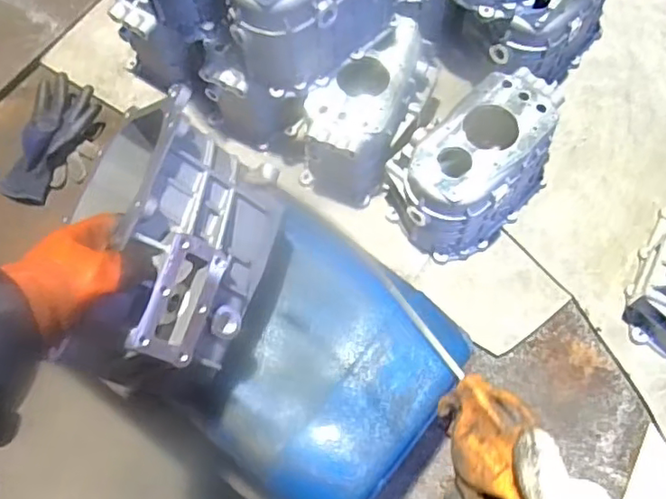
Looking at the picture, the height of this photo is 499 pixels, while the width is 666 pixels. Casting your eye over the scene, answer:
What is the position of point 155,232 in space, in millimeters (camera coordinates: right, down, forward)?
(-155, -15, 533)

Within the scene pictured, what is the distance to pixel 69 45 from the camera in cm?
109.6

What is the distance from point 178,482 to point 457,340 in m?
0.784

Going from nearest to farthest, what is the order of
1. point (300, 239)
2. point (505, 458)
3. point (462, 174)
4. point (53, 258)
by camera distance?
1. point (505, 458)
2. point (53, 258)
3. point (300, 239)
4. point (462, 174)

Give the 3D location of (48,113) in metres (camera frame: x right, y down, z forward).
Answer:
(-0.473, -0.227, 1.018)

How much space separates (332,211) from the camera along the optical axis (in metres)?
0.987

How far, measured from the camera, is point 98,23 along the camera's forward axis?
1107 millimetres

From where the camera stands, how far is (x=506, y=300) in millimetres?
924

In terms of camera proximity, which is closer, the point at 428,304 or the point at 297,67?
the point at 428,304

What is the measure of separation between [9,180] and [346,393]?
2.273ft

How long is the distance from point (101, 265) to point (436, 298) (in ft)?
1.907

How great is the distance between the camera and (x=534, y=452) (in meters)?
0.312

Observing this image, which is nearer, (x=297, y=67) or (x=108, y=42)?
(x=297, y=67)

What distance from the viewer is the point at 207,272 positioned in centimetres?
55.7

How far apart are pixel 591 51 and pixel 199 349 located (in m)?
0.902

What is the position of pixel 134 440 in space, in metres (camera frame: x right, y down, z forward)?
(-0.400, 0.385, 1.227)

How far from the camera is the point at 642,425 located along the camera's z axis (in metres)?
0.852

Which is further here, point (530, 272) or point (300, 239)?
point (530, 272)

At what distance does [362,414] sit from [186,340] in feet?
0.715

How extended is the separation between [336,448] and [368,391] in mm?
70

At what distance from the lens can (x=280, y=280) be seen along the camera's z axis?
71.6 cm

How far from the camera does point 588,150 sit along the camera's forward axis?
101.4 centimetres

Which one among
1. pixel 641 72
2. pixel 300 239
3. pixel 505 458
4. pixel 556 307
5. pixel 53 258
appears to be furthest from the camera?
pixel 641 72
